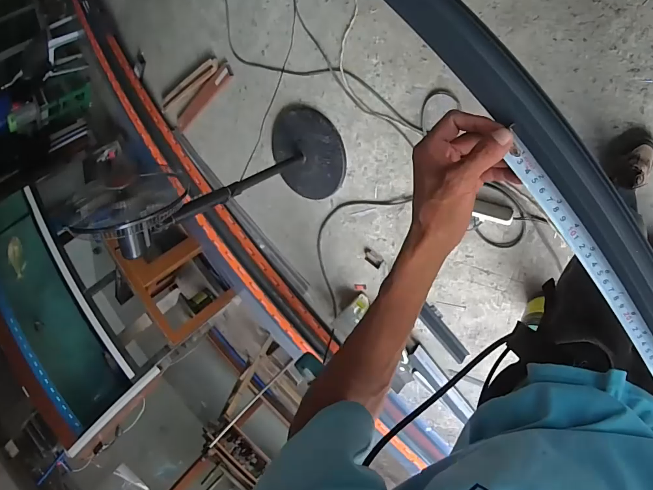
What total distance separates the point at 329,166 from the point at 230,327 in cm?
179.8

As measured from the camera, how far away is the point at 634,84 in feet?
2.421

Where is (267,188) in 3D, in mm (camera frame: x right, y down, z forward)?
(-309, -287, 2009)

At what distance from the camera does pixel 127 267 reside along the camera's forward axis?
202.5 cm

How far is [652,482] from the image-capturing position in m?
0.182

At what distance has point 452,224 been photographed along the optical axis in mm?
305

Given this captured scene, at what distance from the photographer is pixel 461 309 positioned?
145.5cm

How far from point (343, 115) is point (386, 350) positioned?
46.89 inches

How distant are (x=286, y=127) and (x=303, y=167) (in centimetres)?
17.8

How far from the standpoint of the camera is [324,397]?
0.349m

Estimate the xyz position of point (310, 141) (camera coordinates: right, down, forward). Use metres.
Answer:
(-0.073, -0.393, 1.498)

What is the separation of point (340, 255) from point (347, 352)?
1374 millimetres

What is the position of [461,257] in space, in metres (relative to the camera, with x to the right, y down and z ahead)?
(0.469, 0.042, 1.341)

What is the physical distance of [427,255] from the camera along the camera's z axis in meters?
0.319

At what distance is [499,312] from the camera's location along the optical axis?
4.364 ft

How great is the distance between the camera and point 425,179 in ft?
1.016
